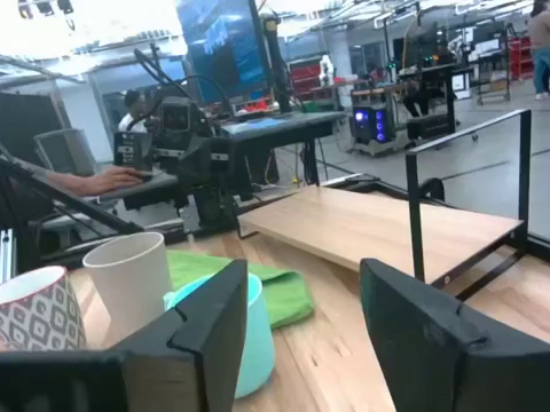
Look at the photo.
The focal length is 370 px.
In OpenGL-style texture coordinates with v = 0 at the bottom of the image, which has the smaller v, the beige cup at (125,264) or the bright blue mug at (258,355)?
the bright blue mug
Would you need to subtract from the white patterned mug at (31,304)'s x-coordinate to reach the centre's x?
no
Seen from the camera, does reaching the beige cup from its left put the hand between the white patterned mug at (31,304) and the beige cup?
yes
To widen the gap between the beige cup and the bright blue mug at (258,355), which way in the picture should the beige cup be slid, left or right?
left
